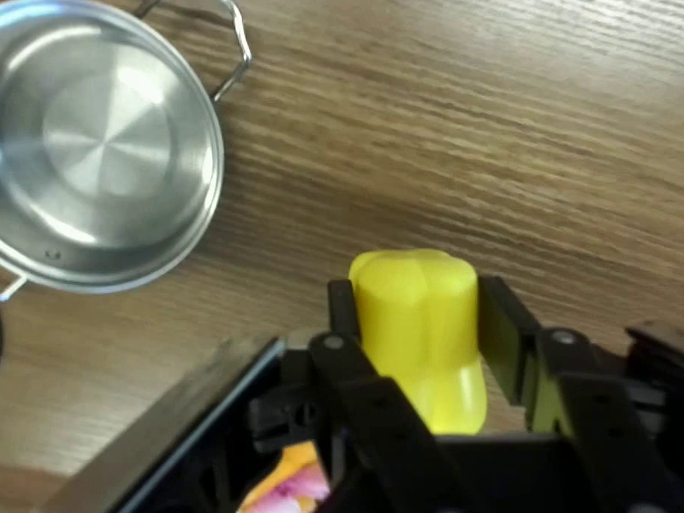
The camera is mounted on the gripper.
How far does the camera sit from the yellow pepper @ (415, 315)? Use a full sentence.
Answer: The yellow pepper @ (415, 315) sits 158 millimeters from the camera.
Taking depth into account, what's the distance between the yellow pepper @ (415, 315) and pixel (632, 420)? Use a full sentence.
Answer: The straight-line distance between the yellow pepper @ (415, 315) and pixel (632, 420) is 71 millimeters.
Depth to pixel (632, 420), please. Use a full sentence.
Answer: Along the camera's viewing axis, pixel (632, 420) is 93 millimeters out.
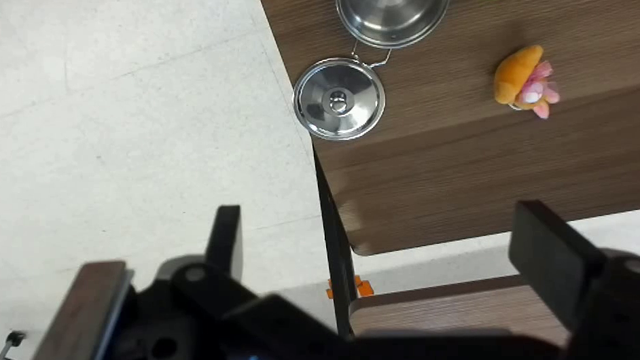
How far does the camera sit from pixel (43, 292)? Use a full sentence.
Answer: Pixel (43, 292) sits 1939 millimeters from the camera.
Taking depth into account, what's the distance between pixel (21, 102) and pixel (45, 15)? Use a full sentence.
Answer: The straight-line distance between pixel (21, 102) and pixel (45, 15) is 301 millimeters.
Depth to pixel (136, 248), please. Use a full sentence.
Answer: Along the camera's viewing axis, pixel (136, 248) is 1761 millimeters out.
